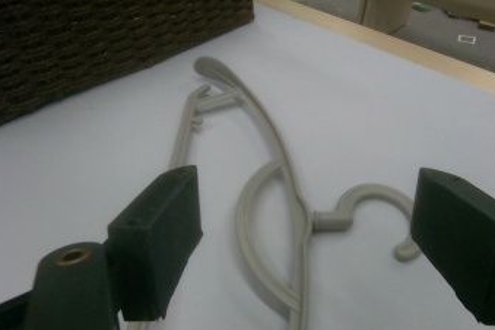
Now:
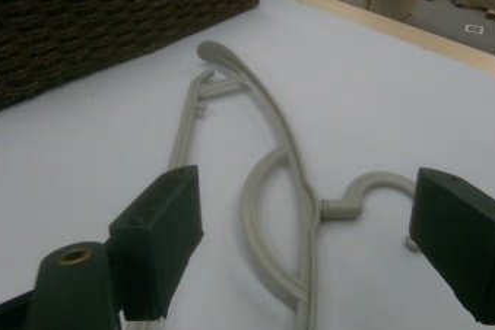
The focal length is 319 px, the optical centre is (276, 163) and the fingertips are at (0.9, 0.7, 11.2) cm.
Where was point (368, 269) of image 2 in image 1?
[358, 279]
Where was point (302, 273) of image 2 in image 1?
[295, 283]
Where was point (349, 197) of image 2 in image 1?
[340, 209]
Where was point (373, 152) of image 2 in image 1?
[363, 165]
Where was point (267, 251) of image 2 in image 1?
[260, 261]
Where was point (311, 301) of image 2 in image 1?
[303, 310]
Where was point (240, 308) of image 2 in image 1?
[234, 317]
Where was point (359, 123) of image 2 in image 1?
[351, 136]
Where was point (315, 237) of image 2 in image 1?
[306, 248]
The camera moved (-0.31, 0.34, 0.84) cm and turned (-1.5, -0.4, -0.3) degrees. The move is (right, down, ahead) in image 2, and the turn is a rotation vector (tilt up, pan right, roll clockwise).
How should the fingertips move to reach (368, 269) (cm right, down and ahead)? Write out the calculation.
In image 1: (358, 279)
Lens distortion: small
Corrected for the turn = (358, 279) rotated by (1.5, 0.4, 0.3) degrees = (359, 270)
Parallax in x = 359 - 368 = -9 px, too small to triangulate
Depth by eye ≈ 19.1 cm
Right of the camera = (x - centre x) × depth / focal length = (368 - 276) × 19.1 / 319 = 5.5 cm
Down from the camera = (y - centre y) × depth / focal length = (269 - 163) × 19.1 / 319 = 6.3 cm
Offset = (right, down, depth) - fingertips = (5.5, 6.3, 19.1) - (0.9, 0.7, 11.2) = (4.6, 5.6, 7.9) cm
Would the fingertips close on that exact spot? no
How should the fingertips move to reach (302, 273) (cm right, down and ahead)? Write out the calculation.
In image 1: (295, 283)
Lens distortion: small
Corrected for the turn = (295, 283) rotated by (1.5, 0.4, 0.3) degrees = (296, 274)
Parallax in x = 296 - 302 = -6 px, too small to triangulate
Depth by eye ≈ 18.5 cm
Right of the camera = (x - centre x) × depth / focal length = (302 - 276) × 18.5 / 319 = 1.5 cm
Down from the camera = (y - centre y) × depth / focal length = (273 - 163) × 18.5 / 319 = 6.4 cm
Offset = (right, down, depth) - fingertips = (1.5, 6.4, 18.5) - (0.9, 0.7, 11.2) = (0.6, 5.7, 7.3) cm
Would the fingertips close on that exact spot? no
